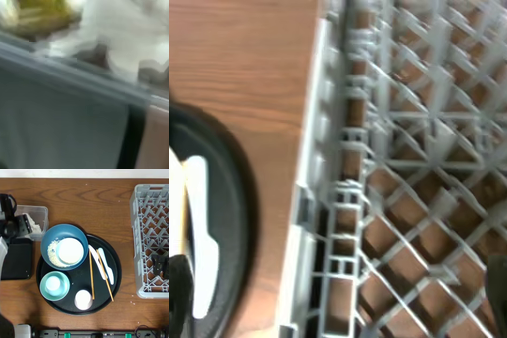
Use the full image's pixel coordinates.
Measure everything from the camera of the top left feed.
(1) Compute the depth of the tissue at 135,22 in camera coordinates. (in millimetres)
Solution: Somewhere near 275 mm.
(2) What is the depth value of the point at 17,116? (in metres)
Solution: It's 0.285 m away.
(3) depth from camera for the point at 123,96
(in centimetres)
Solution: Maybe 27.5 cm.
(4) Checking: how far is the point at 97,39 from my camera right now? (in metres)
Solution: Estimated at 0.268 m.
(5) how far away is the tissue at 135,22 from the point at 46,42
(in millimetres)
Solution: approx 77 mm
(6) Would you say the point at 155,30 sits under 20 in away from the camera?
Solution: Yes.
